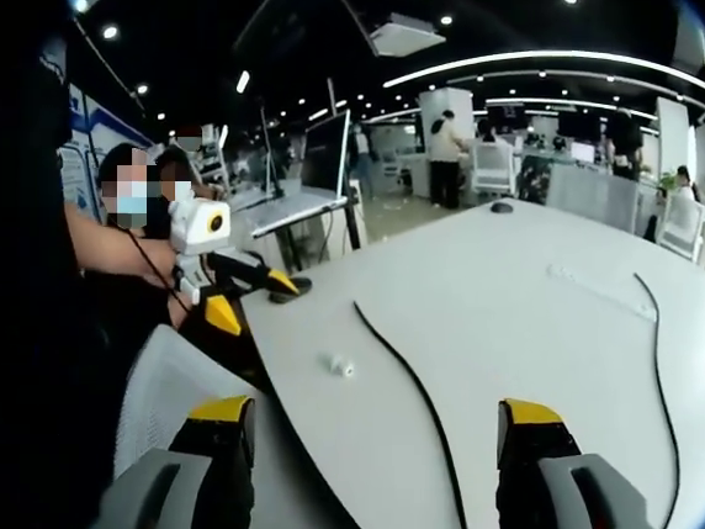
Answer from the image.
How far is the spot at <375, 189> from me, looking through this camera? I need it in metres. 4.886
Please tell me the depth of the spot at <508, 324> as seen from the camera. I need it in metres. 0.365
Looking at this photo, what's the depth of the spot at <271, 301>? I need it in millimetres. 559
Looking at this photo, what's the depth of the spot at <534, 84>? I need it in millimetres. 3011
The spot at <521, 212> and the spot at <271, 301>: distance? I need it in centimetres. 94.5
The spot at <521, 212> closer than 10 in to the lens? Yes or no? No
